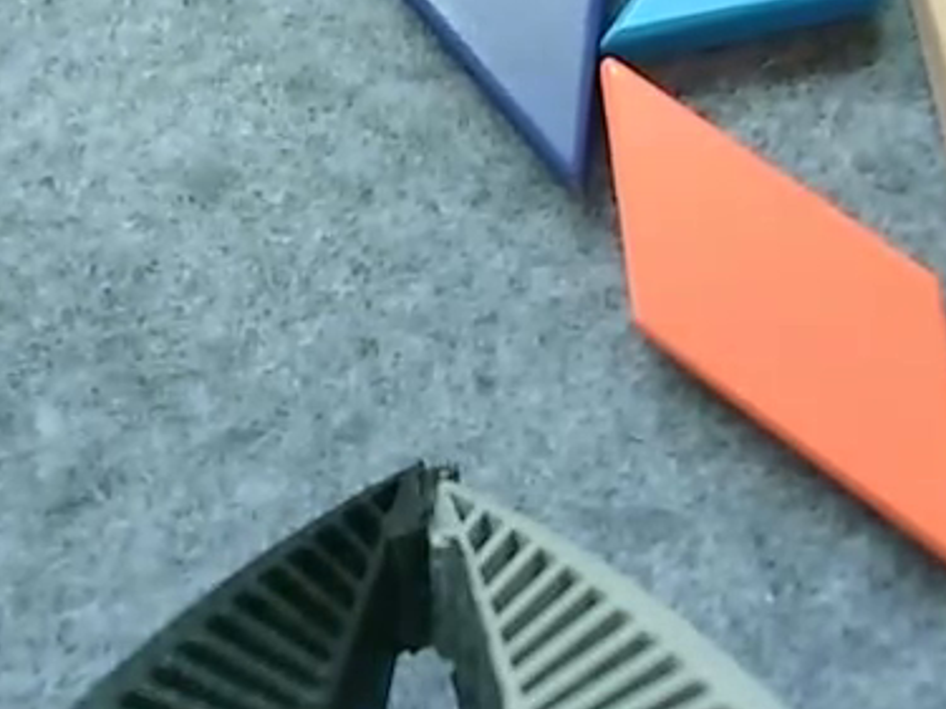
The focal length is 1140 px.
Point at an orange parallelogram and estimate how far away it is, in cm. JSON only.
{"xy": [760, 286], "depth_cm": 13.3}
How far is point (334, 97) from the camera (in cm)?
15.8
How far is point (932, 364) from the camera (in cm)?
12.8
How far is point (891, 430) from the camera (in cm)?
12.8
